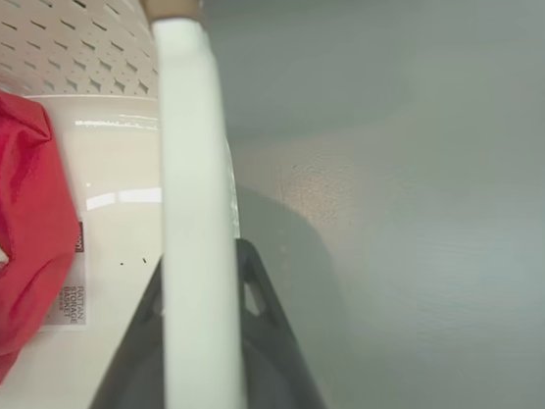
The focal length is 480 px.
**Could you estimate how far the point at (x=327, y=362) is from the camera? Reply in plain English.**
I'd say 26.1 cm.

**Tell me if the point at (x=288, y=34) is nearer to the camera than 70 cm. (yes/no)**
Yes

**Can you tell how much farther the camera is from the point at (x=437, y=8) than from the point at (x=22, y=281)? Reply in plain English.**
Around 6.9 cm, I think.

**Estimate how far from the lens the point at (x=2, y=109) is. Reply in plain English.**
Estimated at 22.5 cm.

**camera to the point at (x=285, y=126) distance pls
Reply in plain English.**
Roughly 29.0 cm.

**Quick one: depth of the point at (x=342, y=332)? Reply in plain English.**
The camera is 26.3 cm from the point at (x=342, y=332).

